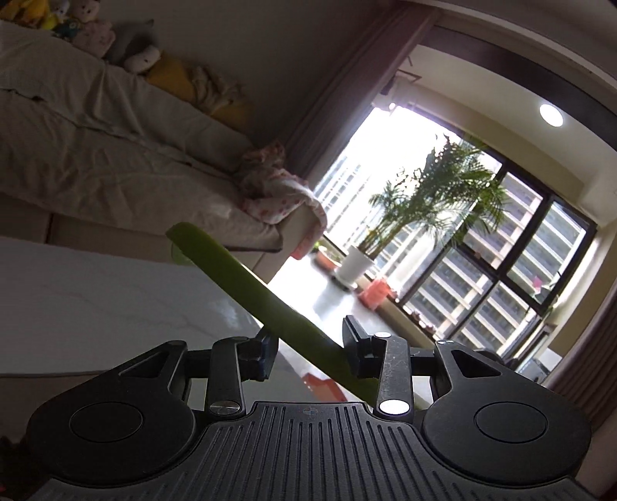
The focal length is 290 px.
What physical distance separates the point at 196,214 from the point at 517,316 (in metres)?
3.00

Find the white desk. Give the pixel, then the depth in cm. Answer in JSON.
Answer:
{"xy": [96, 308], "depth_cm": 43.7}

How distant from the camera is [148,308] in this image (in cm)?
54.0

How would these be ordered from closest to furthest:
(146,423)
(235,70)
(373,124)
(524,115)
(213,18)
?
(146,423) → (213,18) → (235,70) → (524,115) → (373,124)

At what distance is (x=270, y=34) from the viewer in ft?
4.92

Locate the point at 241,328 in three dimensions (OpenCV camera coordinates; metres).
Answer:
(-0.161, 0.180, 0.703)

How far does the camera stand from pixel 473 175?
7.493 feet

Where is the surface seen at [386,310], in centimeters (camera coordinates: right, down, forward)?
(85.5, 57.7, 297.7)

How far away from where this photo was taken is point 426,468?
0.04 meters

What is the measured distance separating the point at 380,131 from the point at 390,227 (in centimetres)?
119.2

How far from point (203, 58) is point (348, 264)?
2.34 m

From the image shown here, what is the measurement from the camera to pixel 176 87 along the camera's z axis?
1.28 metres

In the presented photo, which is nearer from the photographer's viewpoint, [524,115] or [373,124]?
[524,115]

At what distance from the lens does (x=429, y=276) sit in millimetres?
2909

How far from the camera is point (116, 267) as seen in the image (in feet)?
1.84

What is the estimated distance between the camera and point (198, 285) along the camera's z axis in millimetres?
736

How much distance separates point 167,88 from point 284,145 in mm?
919

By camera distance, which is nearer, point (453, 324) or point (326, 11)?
point (326, 11)
